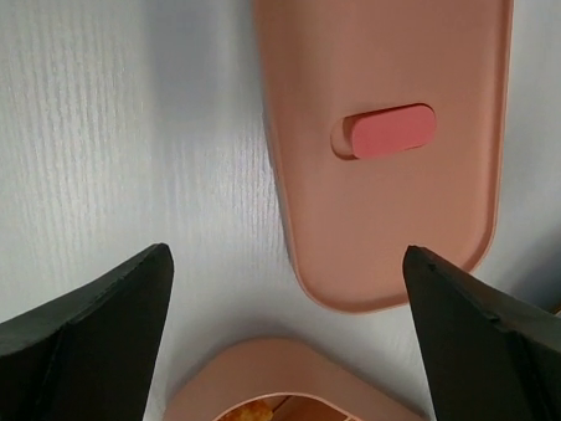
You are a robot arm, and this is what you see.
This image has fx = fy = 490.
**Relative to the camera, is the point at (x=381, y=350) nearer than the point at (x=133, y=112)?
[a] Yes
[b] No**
[b] No

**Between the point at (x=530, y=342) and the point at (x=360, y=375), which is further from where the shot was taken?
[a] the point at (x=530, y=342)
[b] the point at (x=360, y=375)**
[b] the point at (x=360, y=375)

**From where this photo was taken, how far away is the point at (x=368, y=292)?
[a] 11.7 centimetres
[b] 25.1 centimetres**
[b] 25.1 centimetres

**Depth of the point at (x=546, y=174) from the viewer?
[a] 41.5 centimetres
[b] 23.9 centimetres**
[b] 23.9 centimetres

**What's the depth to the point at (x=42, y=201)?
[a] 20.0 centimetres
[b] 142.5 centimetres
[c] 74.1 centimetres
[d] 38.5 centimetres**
[a] 20.0 centimetres

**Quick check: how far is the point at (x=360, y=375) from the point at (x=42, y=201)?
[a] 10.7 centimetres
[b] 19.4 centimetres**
[b] 19.4 centimetres

